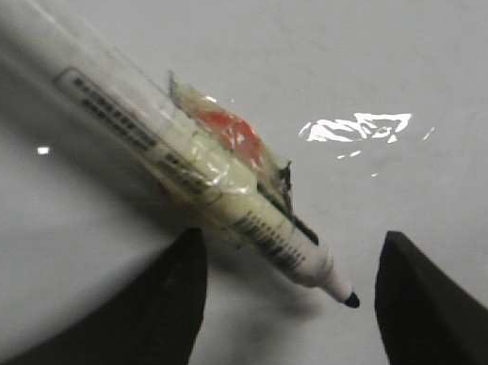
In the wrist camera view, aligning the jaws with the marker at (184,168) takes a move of 0.02 meters left and 0.03 meters up.
